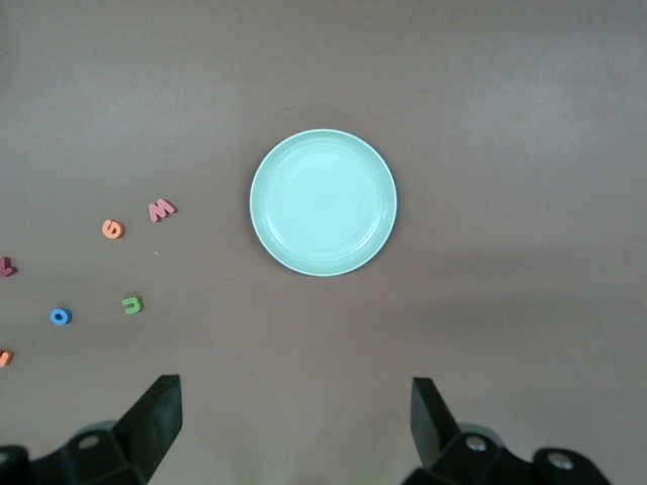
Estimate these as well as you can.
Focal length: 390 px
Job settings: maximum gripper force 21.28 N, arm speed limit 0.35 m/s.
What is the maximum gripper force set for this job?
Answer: 21.28 N
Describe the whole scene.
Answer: A round, pale turquoise plate sits on a plain grey-brown surface. Several small, colourful letter-shaped pieces are scattered to its left. Two black gripper fingers reach in from the bottom edge.
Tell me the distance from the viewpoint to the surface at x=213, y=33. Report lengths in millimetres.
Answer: It's about 510 millimetres away.
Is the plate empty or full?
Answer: Empty
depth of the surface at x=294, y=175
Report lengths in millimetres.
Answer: Maybe 540 millimetres.
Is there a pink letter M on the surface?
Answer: Yes, a pink letter M is lying on the surface.
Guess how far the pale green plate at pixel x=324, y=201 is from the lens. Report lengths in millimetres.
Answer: About 549 millimetres from the camera.
